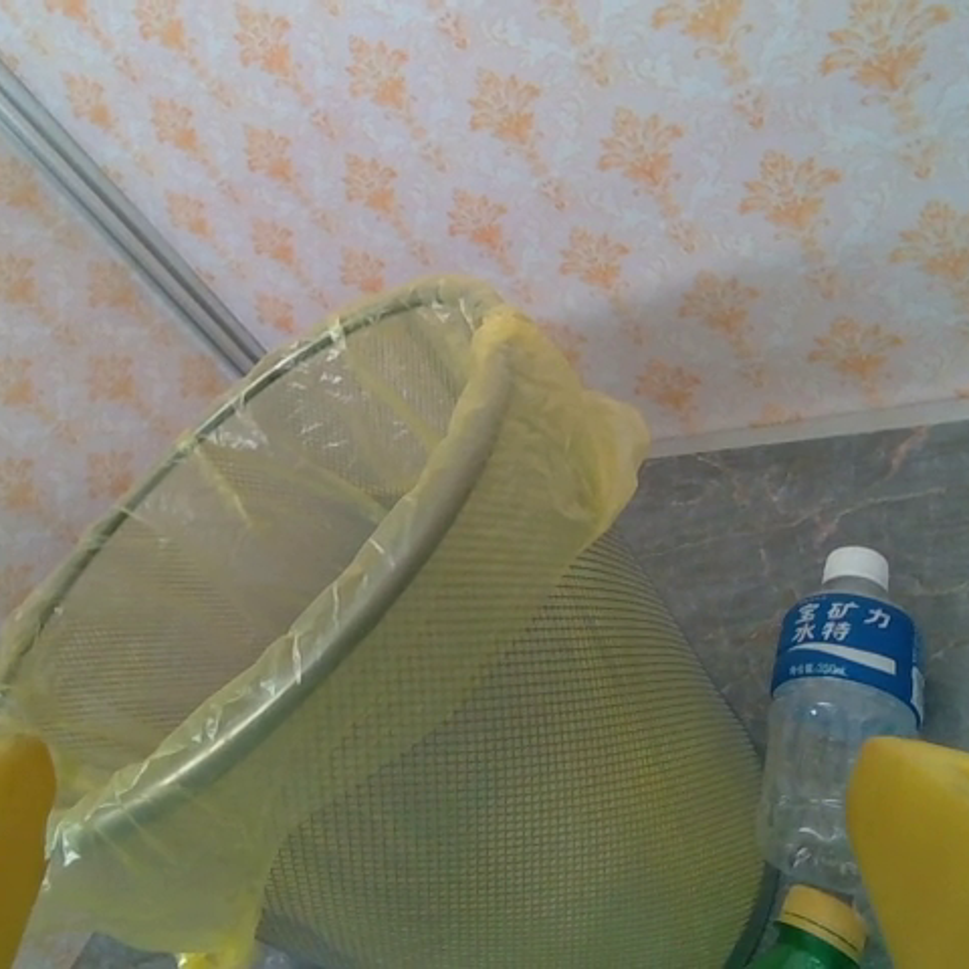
Prompt: If someone blew on the yellow cap near (x=816, y=929) from the side facing the middle of the photo, which way would it drift in the image, left or right?
Response: Right.

Prompt: Suppose you tipped the photo onto its side so its top edge faced right. Which of the blue-label bottle near (x=836, y=697) or the yellow cap near (x=816, y=929) would sit nearer the left edge?
Response: The yellow cap.

Prompt: After a quarter turn clockwise of the image, which of the blue-label bottle near (x=836, y=697) or the yellow cap near (x=816, y=929) lies closer to the right edge?
Response: The blue-label bottle.

Prompt: If the photo were rotated a quarter turn clockwise, would the yellow cap near (x=816, y=929) end up nearer the top or bottom?
Response: Bottom.

